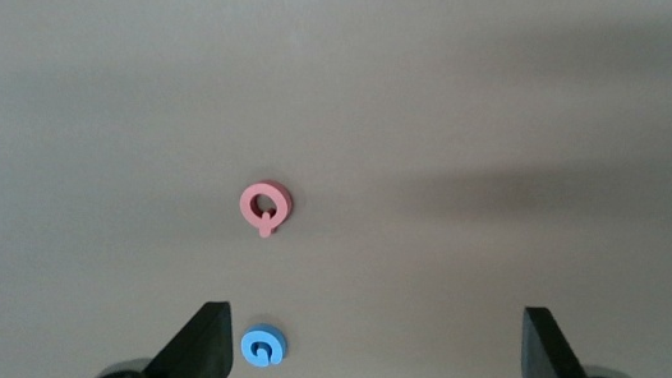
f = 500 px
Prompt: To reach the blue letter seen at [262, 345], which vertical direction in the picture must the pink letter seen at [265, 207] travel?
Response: Down

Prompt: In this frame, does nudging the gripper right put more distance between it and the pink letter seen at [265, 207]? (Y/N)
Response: Y

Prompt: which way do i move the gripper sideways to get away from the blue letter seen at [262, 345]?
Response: Right

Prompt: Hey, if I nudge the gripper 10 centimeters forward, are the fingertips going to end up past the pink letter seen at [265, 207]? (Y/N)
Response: N

